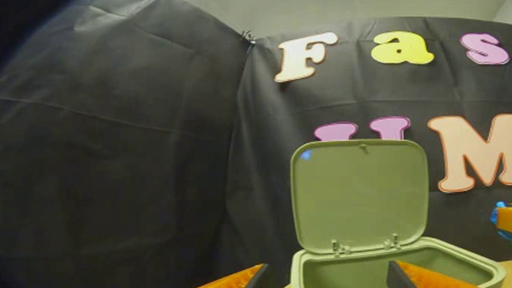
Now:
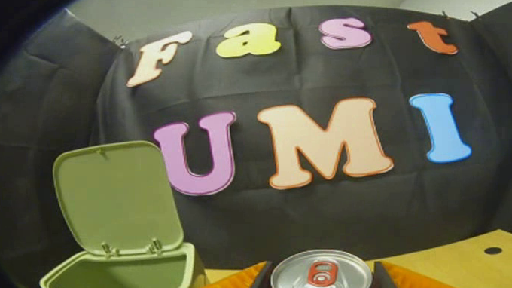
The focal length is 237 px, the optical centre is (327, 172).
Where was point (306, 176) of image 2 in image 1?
[471, 181]
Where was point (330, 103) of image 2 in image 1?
[488, 117]
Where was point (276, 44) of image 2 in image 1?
[430, 55]
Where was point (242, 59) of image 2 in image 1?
[400, 66]
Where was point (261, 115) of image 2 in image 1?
[432, 123]
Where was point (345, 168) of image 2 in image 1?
[501, 177]
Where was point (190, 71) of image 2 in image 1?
[350, 73]
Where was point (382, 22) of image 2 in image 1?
[510, 39]
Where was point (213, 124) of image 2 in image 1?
[386, 127]
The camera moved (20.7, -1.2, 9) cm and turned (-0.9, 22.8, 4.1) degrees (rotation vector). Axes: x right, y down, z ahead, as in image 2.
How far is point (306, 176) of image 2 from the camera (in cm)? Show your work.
Same point in image 1: (471, 181)
Lens distortion: too large to triangulate
Estimated depth ~ 62.9 cm
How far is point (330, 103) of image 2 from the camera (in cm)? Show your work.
Same point in image 1: (488, 117)
Lens distortion: too large to triangulate
Estimated depth ~ 63.9 cm
